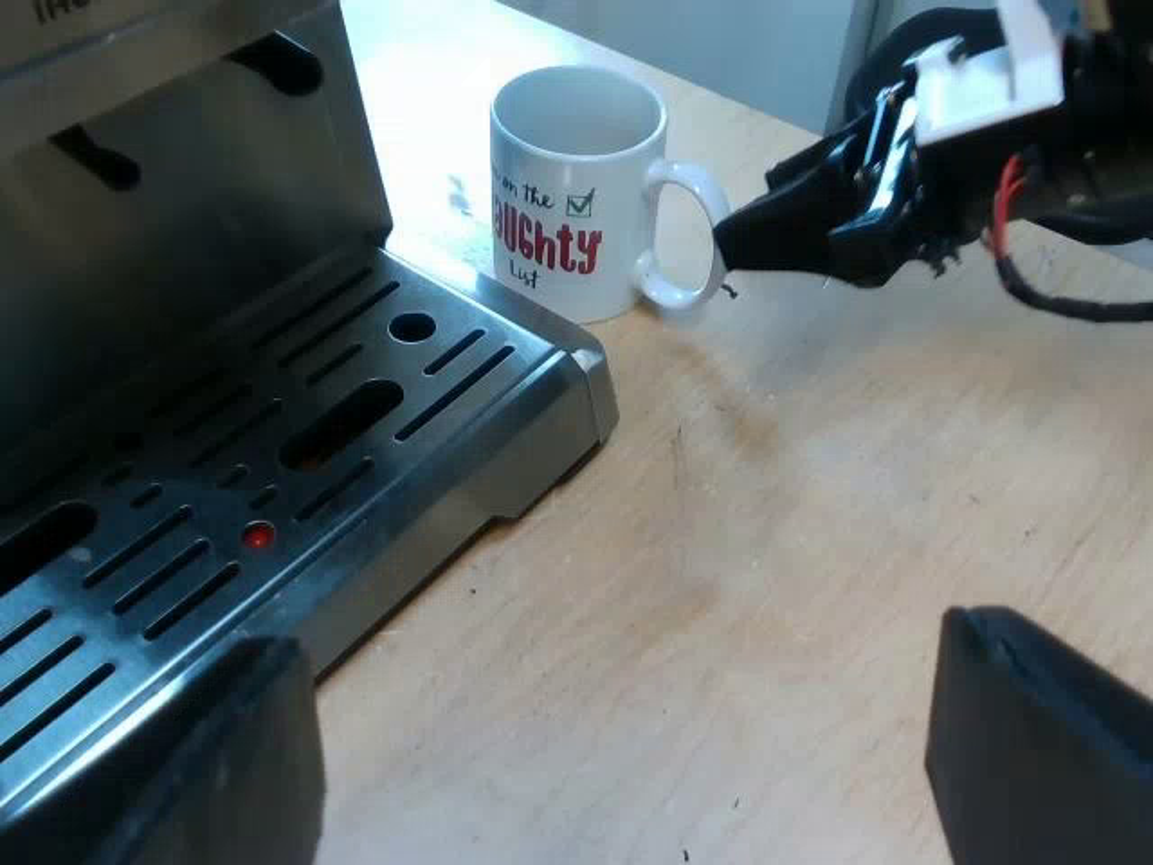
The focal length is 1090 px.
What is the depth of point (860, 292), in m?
0.564
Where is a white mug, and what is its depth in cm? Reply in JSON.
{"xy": [577, 181], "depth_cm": 47.1}
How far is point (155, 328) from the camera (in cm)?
40.8
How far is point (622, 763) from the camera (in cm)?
38.0
